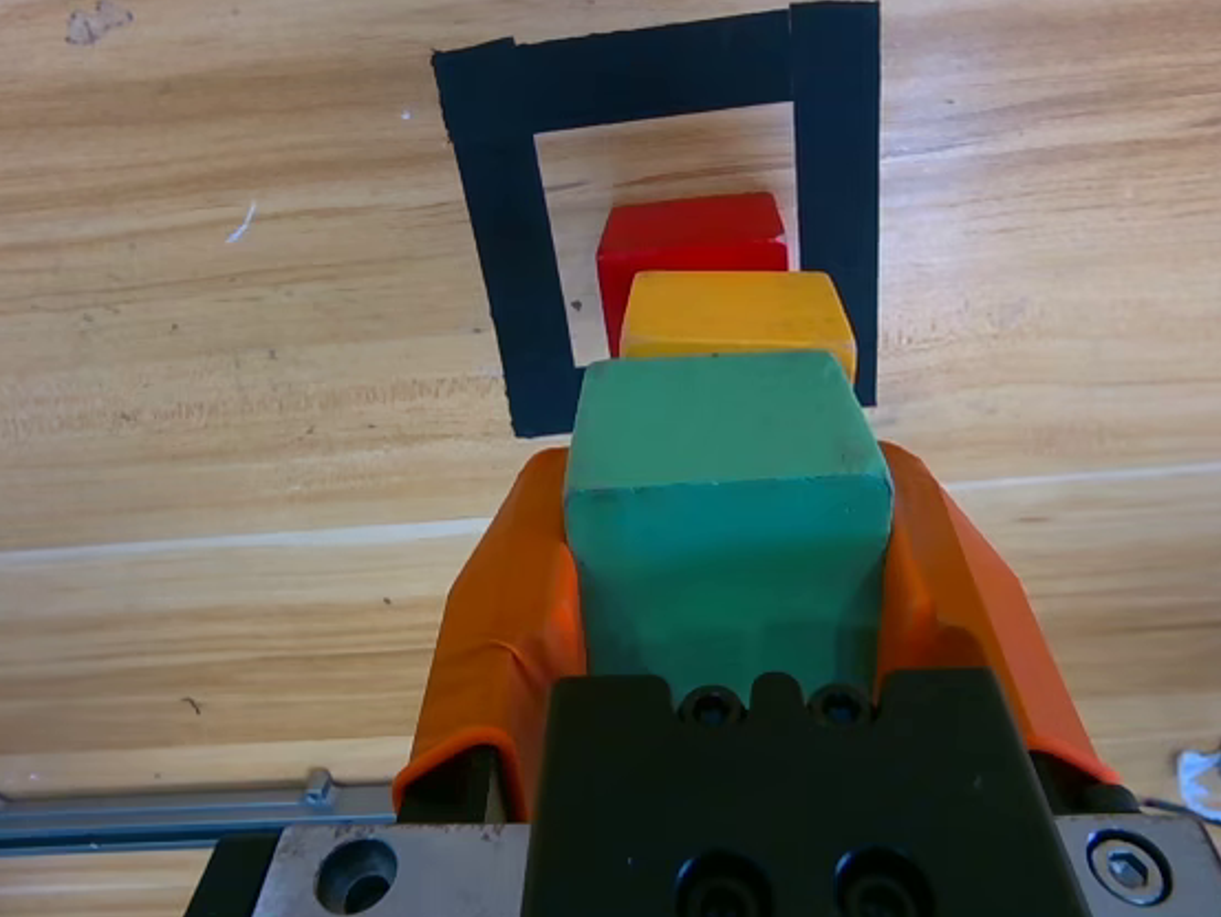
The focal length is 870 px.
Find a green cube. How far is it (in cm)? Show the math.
Location: (726, 499)
Edge pixels: (567, 532), (891, 521)
Size in the image = √((891 - 567)² + (532 - 521)²) = 324 px
Actual size ≈ 4.1 cm
Depth = focal length · actual size / size in the image = 870 · 4.1 / 324 = 11.0 cm
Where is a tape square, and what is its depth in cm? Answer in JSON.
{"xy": [651, 58], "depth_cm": 19.9}
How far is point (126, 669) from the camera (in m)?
0.300
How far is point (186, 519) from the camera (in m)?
0.267
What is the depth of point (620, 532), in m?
0.111
